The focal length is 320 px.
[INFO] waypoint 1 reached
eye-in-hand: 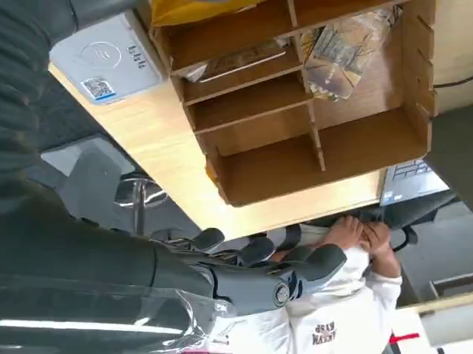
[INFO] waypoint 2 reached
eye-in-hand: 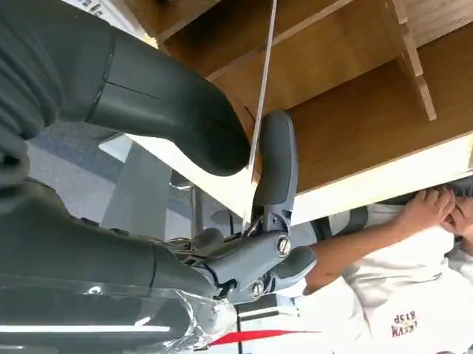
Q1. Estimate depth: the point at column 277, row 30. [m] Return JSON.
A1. {"result_m": 0.153}

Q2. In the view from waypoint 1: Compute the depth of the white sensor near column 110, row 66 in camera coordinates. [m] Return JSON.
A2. {"result_m": 0.293}

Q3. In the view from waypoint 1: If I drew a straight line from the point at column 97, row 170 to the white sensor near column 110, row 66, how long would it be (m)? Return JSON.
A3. {"result_m": 1.305}

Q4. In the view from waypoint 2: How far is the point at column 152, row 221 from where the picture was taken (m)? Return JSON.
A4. {"result_m": 1.360}

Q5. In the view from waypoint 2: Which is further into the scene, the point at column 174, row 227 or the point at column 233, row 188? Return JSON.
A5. {"result": "point at column 174, row 227"}

